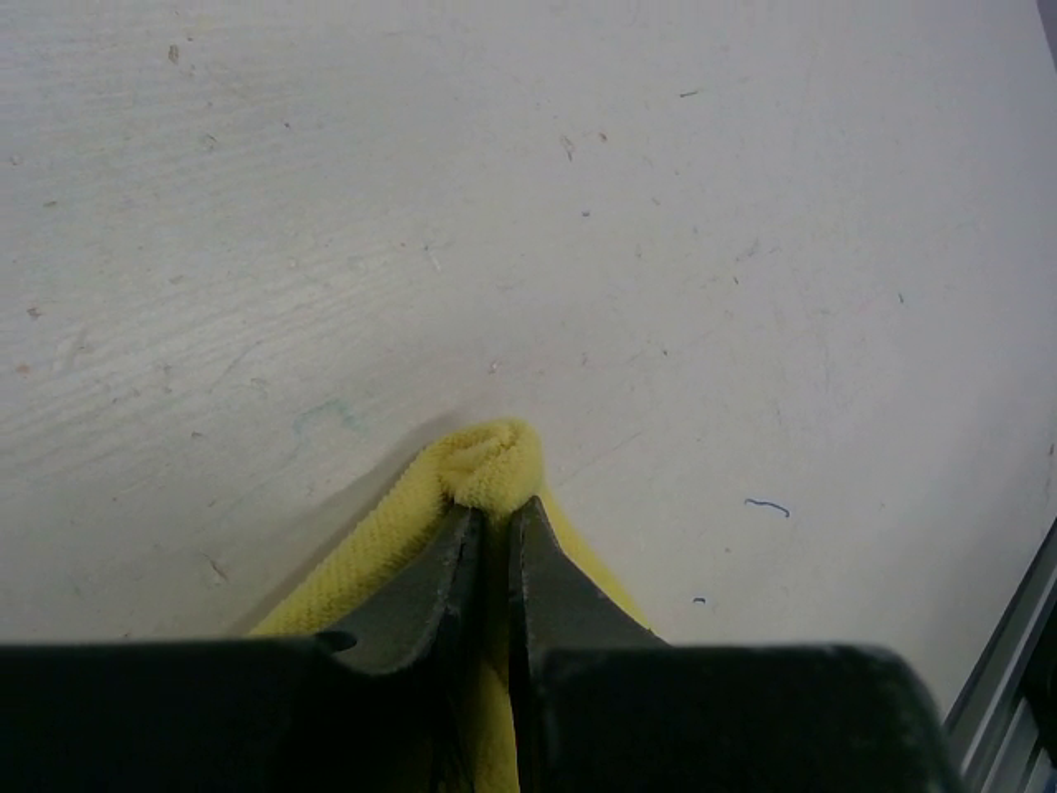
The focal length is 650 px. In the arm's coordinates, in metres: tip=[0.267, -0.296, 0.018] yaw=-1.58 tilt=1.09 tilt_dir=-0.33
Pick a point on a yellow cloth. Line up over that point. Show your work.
Yellow cloth: pixel (486, 466)
Spot straight below the gripper: (480, 507)
Gap right in the image ≈ -0.006 m
Gap up in the image ≈ 0.009 m
Image right, in the arm's axes = (cos(yaw), sin(yaw)) = (cos(-1.58), sin(-1.58)) = (-0.009, -1.000)
Image up, in the arm's axes = (-sin(yaw), cos(yaw)) = (1.000, -0.009)
Move = gap right * image right + gap up * image up = -0.006 * (-0.009, -1.000) + 0.009 * (1.000, -0.009) = (0.009, 0.006) m
New position = tip + move = (0.267, -0.296) + (0.009, 0.006) = (0.276, -0.290) m
Length of the move = sqrt(0.009^2 + 0.006^2) = 0.011 m
Lined up to begin with (within 0.02 m)? 0.011 < 0.02, so yes
